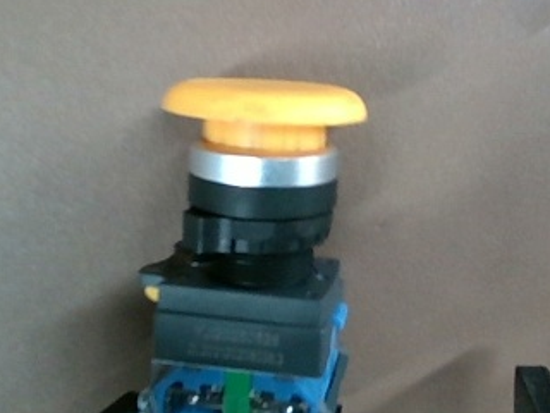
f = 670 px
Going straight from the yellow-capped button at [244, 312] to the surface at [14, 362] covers 2.6 in.
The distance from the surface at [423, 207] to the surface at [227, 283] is 2.1 in.
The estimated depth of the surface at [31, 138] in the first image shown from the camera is 6.0 in.
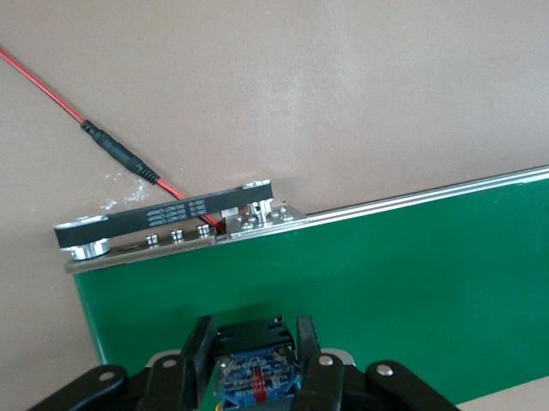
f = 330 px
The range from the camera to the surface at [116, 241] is 7.3 in.
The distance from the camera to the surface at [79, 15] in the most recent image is 8.5 in.
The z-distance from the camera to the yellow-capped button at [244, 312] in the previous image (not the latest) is 4.9 in.
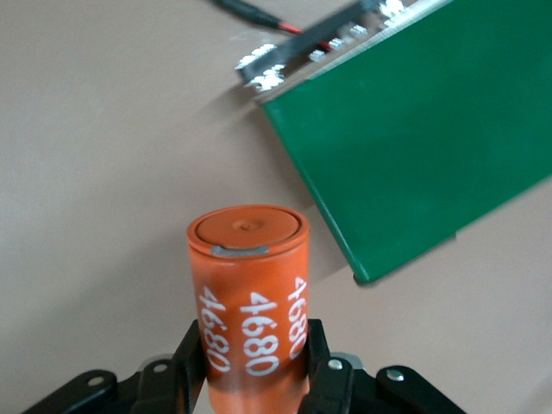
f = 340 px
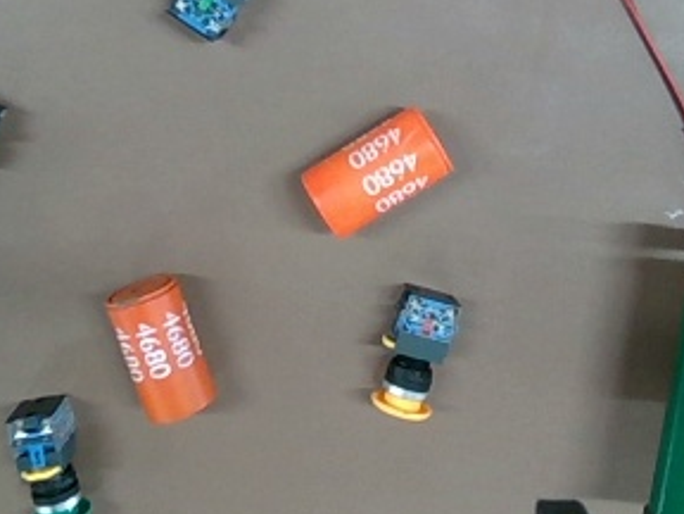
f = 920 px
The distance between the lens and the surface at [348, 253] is 23.1 in.
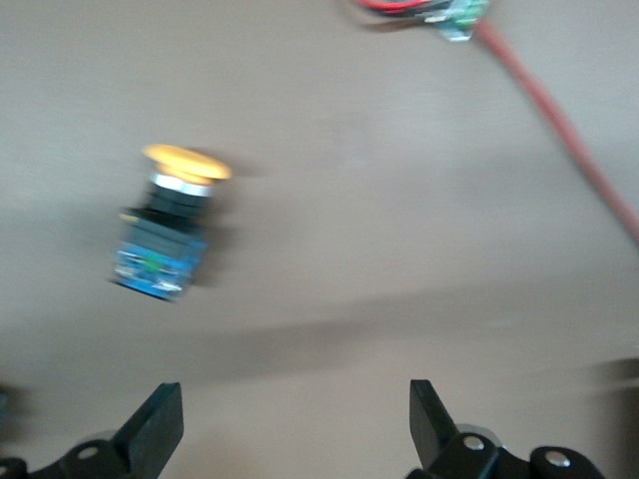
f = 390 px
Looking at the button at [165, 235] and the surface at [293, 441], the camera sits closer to the button at [165, 235].
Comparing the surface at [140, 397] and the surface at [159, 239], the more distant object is the surface at [140, 397].
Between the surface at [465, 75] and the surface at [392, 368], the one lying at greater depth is the surface at [392, 368].
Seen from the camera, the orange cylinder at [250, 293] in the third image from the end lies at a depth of 4.4 in.
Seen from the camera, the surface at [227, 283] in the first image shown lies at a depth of 5.0 in.
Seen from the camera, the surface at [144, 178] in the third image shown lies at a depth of 10.5 in.
